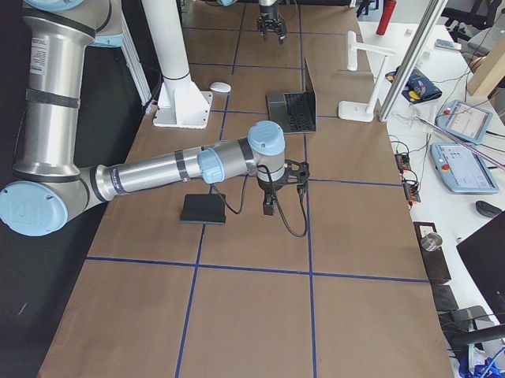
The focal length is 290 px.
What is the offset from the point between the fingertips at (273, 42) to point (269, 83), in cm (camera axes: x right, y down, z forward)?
-0.2, 10.2, 26.7
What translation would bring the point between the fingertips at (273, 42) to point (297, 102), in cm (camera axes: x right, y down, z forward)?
13.5, 23.7, 16.2
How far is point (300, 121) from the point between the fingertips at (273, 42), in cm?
38.7
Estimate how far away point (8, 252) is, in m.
0.800
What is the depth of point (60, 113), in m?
0.562
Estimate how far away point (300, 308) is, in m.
0.942
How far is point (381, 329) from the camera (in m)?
0.908
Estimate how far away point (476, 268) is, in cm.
94.0
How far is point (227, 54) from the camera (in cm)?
177.8
